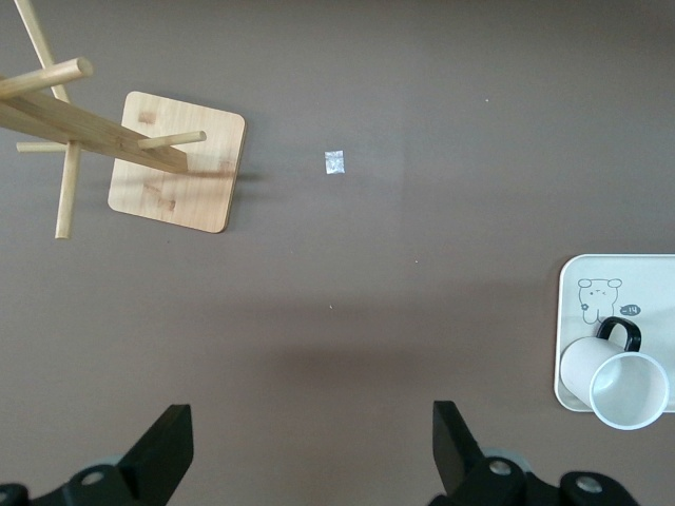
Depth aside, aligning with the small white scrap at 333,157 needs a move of 0 millimeters to the right and 161 millimeters up.
